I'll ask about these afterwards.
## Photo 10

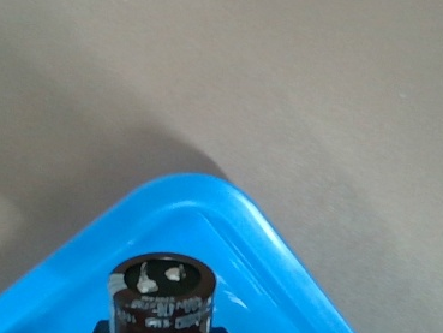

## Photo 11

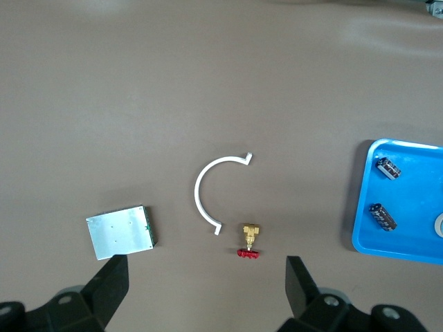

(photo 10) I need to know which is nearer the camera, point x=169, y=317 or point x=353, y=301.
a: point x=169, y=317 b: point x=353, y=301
a
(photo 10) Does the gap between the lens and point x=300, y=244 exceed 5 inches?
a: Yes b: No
a
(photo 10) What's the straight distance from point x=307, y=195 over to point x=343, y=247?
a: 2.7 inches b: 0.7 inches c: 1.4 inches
c
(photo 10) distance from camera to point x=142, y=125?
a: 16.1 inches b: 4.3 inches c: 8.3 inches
c
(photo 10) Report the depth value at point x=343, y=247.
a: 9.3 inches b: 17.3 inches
a
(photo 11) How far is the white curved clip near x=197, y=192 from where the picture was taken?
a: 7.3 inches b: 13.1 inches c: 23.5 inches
c
